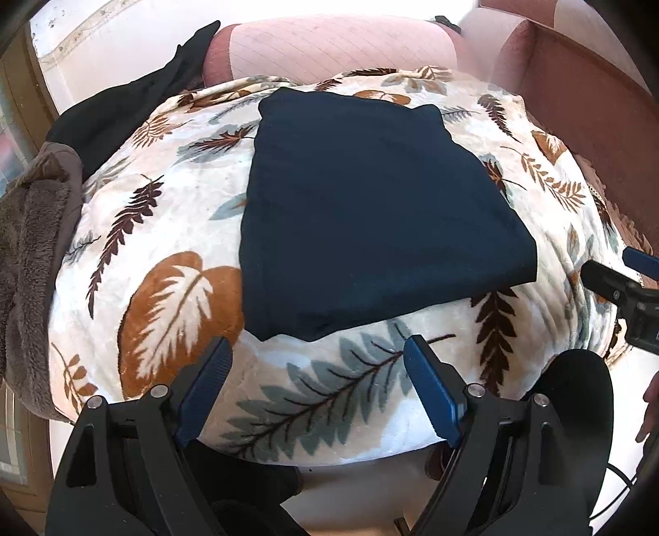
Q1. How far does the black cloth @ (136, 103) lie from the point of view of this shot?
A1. Approximately 42.0 cm.

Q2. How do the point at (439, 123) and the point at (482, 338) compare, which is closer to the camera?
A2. The point at (482, 338).

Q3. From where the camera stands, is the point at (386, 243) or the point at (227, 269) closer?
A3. The point at (386, 243).

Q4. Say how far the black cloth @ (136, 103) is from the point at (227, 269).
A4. Approximately 66.1 cm.

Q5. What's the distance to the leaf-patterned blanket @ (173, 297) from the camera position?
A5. Approximately 18.5 cm.

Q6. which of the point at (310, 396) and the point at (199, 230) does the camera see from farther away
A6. The point at (199, 230).

